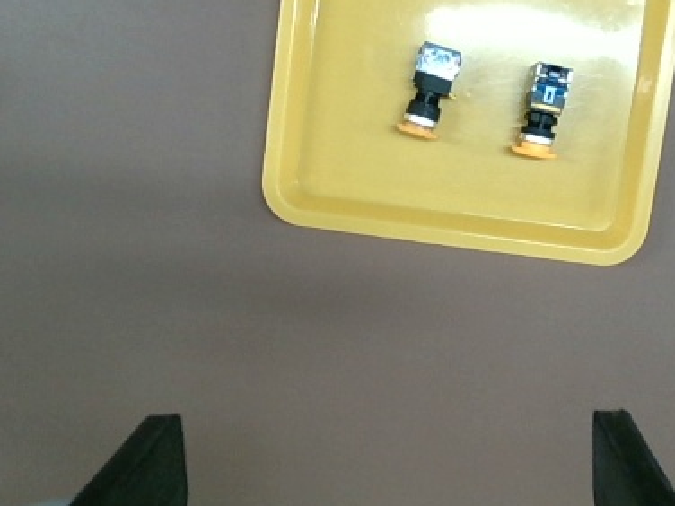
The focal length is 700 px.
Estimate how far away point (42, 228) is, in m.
0.631
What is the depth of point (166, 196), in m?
0.626
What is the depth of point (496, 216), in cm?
62.2
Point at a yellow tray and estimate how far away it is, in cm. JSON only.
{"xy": [341, 95], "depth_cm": 61.3}
